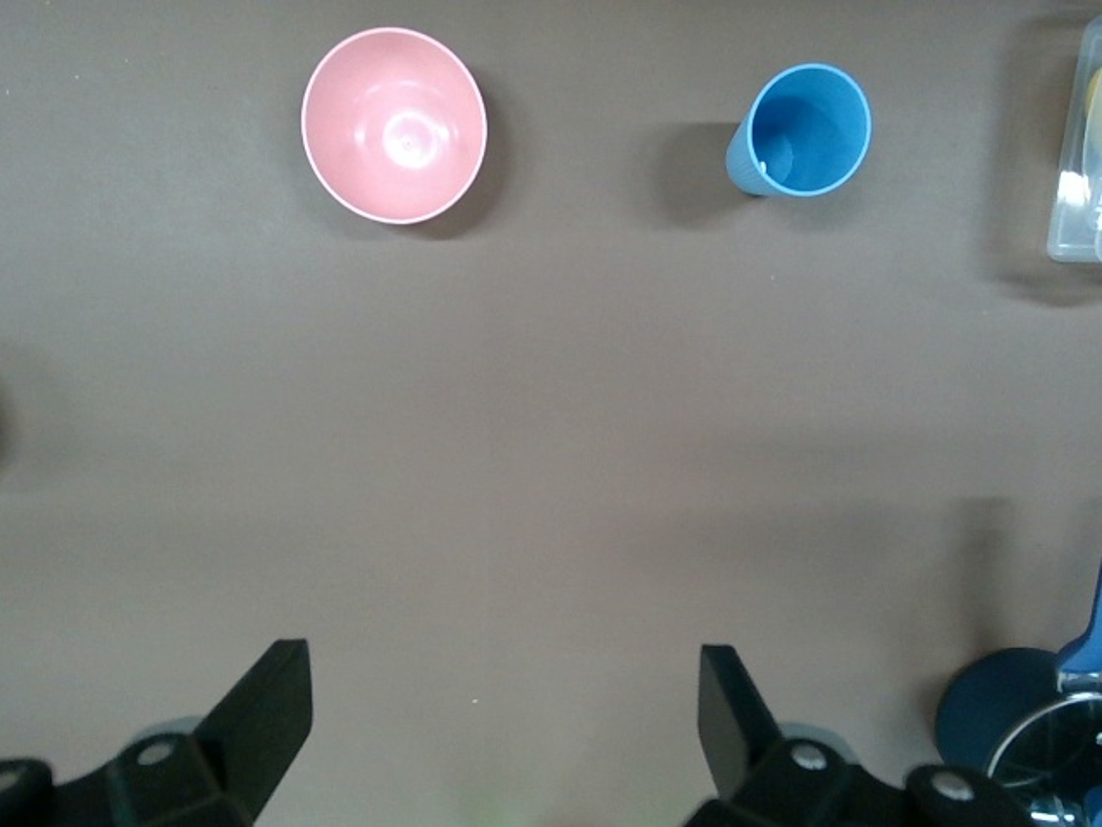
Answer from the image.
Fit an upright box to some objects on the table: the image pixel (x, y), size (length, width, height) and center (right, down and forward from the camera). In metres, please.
blue cup: [806, 133]; [0.089, 0.081, 0.101]; [0.172, -0.203, 0.496] m
pink bowl: [395, 124]; [0.135, 0.133, 0.044]; [-0.119, -0.220, 0.521] m

